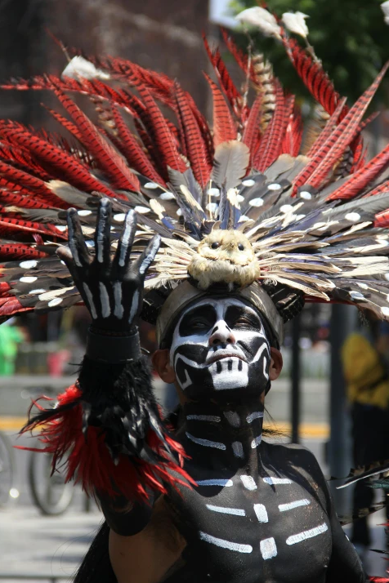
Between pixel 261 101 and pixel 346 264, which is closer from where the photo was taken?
pixel 346 264

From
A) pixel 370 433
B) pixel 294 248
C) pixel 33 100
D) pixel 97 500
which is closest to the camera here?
pixel 97 500

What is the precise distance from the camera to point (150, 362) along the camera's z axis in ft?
18.0

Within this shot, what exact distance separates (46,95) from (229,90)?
31629 mm

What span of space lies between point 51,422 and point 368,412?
932cm

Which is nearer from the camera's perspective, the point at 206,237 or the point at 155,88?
the point at 206,237

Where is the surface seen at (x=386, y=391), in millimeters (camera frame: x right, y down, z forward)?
(1419, 741, 14424)

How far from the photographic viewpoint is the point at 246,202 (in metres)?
6.39

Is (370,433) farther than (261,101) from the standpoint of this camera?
Yes

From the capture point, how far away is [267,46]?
13.8 metres

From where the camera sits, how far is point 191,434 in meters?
5.69

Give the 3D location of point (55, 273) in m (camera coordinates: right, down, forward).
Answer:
(-0.41, -0.05, 5.76)

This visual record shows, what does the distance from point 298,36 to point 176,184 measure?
6030 mm

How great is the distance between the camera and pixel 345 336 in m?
15.9

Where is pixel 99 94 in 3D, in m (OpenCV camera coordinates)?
(-0.34, -0.71, 6.98)

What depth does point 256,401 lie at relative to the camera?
5674 mm

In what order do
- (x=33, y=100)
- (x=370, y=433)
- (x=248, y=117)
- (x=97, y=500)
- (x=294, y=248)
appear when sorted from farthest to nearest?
(x=33, y=100), (x=370, y=433), (x=248, y=117), (x=294, y=248), (x=97, y=500)

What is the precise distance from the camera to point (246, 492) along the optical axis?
18.2 feet

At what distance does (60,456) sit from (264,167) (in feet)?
7.47

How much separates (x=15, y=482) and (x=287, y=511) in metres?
16.1

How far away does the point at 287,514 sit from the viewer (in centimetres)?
557

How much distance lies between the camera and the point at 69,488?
18.3 metres

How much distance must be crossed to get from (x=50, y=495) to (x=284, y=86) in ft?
19.7
